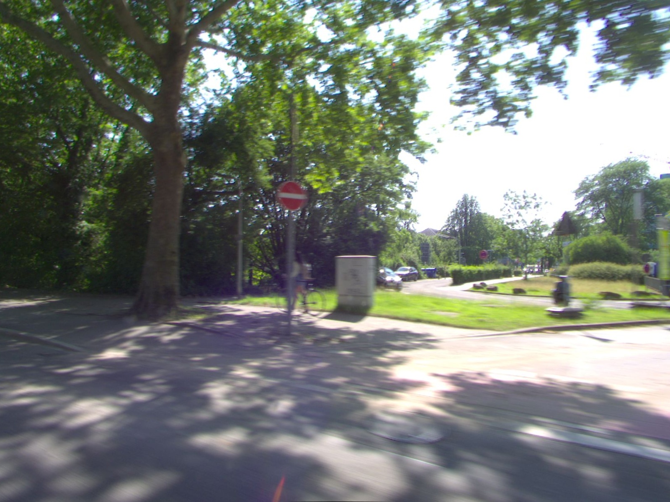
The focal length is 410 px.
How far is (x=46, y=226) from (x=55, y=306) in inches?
379

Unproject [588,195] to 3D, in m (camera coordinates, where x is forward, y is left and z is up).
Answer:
(78.31, -48.25, 10.04)

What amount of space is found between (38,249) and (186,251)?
10268mm

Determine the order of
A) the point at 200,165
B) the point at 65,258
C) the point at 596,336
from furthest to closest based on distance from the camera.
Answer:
the point at 65,258
the point at 200,165
the point at 596,336

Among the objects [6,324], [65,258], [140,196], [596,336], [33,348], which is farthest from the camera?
[65,258]

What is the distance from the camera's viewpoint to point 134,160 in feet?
52.6

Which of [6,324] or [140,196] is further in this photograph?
[140,196]

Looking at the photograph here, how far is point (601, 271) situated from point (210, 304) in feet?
143

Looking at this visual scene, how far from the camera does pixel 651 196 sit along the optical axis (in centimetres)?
7296

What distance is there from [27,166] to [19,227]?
3.98m

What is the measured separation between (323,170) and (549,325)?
9.00m

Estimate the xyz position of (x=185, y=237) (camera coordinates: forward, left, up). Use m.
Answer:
(17.52, 6.34, 0.54)

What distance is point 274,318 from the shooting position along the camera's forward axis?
33.4ft

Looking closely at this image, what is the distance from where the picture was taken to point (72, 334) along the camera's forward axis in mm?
8459

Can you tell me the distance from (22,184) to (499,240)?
3963 cm

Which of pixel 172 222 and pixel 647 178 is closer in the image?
pixel 172 222

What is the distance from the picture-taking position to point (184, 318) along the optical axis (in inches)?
378

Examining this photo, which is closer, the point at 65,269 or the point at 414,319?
the point at 414,319

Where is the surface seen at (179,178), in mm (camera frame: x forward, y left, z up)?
(11202, 4232, 1878)

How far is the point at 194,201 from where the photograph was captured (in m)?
17.5

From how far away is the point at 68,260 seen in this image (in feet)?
67.8

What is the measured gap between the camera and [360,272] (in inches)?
460

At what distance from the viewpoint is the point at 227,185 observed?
17.3 meters
